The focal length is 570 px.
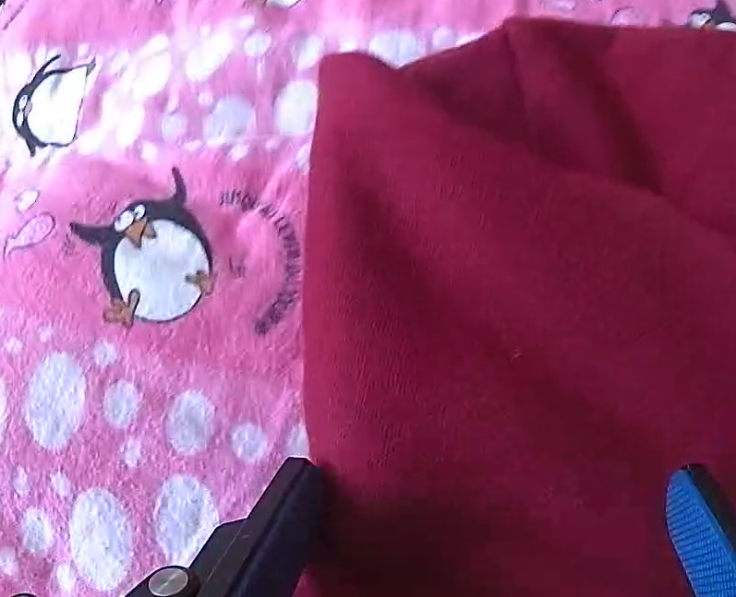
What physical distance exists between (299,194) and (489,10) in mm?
96

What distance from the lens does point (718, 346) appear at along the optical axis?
11.9cm

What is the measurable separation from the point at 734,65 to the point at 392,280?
140mm

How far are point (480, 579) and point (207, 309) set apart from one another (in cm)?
9.6

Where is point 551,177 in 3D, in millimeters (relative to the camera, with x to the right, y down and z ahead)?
(45, -31, 134)

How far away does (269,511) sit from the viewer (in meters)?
0.096

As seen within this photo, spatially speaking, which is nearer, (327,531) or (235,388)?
(327,531)

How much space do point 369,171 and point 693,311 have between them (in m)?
0.088

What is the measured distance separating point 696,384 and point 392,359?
0.072 metres

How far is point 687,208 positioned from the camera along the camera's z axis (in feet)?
0.504

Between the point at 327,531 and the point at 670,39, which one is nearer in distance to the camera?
the point at 327,531

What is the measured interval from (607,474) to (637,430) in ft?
0.042

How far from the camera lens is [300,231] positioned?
0.167 meters

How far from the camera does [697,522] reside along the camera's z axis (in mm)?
85

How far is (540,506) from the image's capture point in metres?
0.110

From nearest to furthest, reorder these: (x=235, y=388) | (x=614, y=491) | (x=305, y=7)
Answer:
(x=614, y=491), (x=235, y=388), (x=305, y=7)

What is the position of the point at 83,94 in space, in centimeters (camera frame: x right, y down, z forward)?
(-12.6, -8.6, 21.2)

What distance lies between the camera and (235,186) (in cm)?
17.5

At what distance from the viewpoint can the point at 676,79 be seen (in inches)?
6.07

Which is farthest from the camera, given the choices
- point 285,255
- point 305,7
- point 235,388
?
point 305,7

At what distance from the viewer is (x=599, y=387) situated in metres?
0.119

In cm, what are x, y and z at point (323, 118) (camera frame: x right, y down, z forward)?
(-1.3, -4.9, 15.0)
